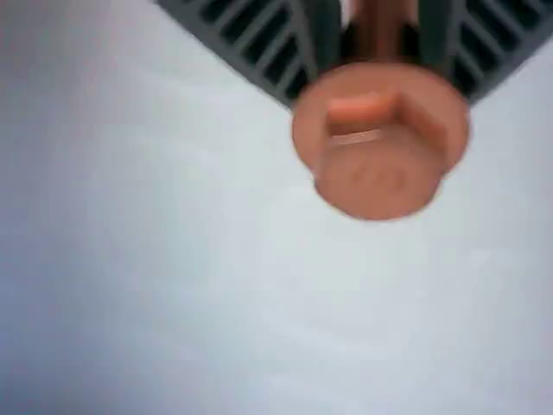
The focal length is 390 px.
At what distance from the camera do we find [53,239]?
26.8 centimetres

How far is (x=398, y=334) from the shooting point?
0.274 m

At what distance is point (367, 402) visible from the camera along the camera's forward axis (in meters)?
0.260

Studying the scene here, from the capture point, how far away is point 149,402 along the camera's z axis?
9.70 inches

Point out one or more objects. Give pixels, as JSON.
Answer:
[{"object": "orange bolt", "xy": [380, 143]}]

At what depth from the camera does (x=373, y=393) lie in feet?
0.857

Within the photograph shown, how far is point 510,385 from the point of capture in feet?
0.890
